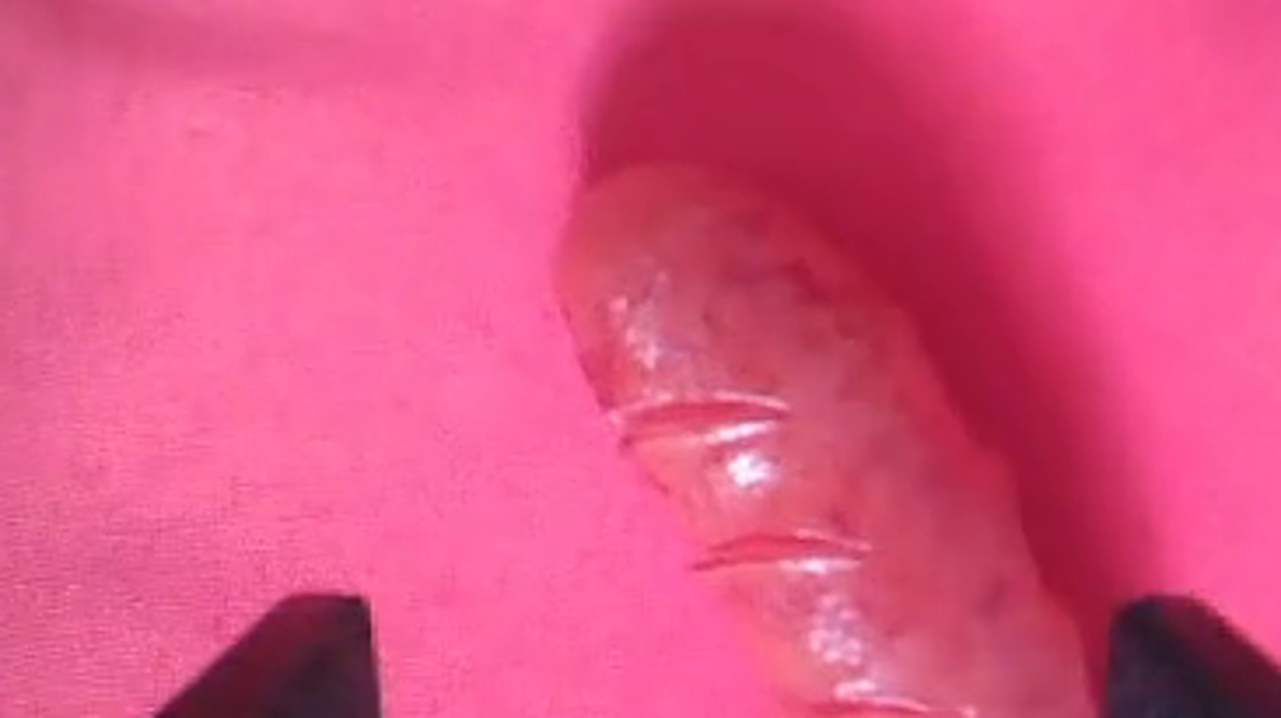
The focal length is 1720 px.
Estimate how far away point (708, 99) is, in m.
0.15
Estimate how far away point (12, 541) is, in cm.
15.7
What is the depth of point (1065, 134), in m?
0.16
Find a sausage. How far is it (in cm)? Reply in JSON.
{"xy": [761, 380], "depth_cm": 13.8}
